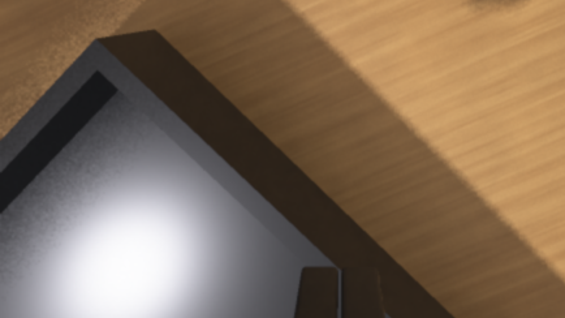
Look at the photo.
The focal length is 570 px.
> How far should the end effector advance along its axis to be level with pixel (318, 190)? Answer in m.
~0.10 metres
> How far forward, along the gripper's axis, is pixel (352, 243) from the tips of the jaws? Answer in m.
~0.08 metres
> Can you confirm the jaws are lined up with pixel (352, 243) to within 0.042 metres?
Yes
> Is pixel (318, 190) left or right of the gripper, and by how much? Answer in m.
Left: 0.01 metres
